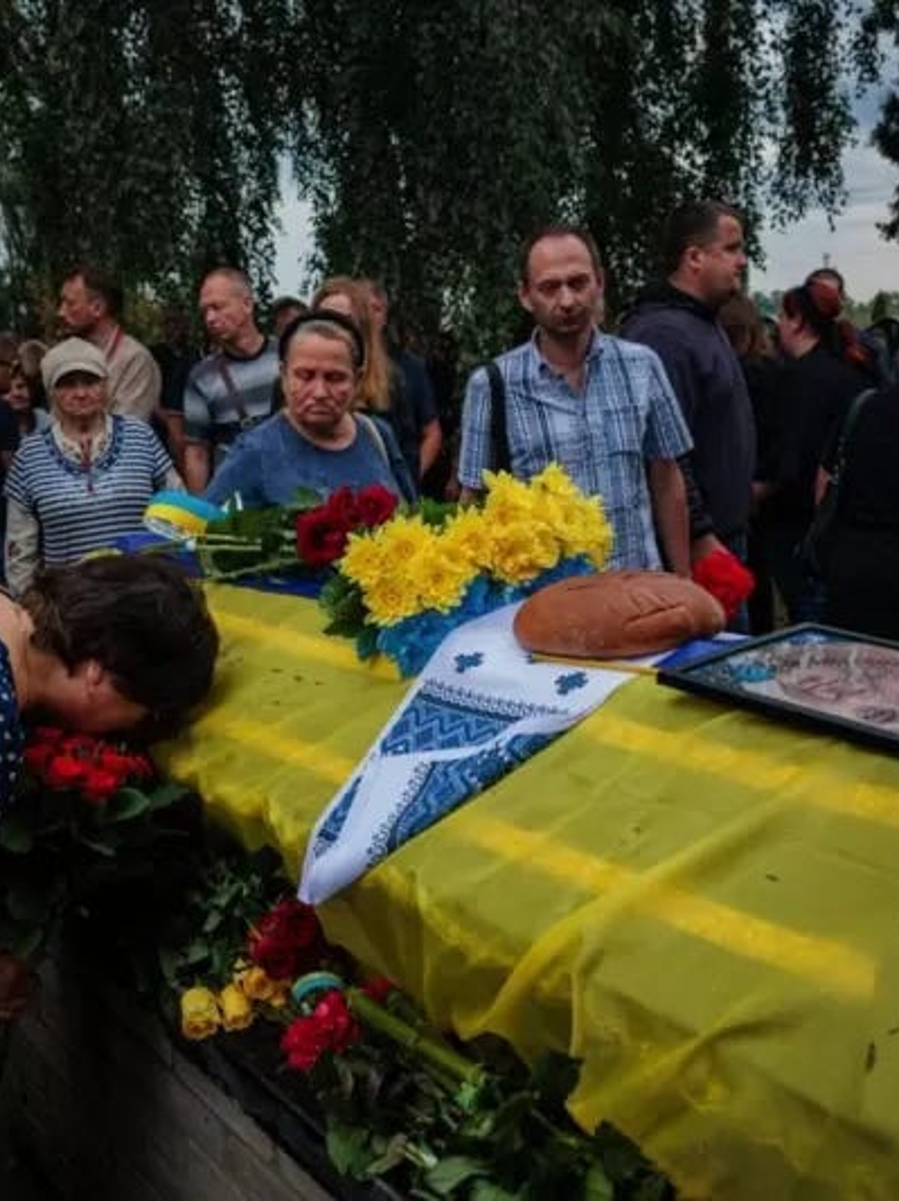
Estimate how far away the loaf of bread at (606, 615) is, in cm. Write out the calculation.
Endpoints: (514, 616), (725, 615)
Actual size ≈ 31.1 cm
Size in the image = sqrt((725 - 514)^2 + (616 - 615)^2) = 211 px
Focal length ≈ 1290 px
Distance from the camera = focal length * actual size / size in the image = 1290 * 31.1 / 211 = 190.1 cm
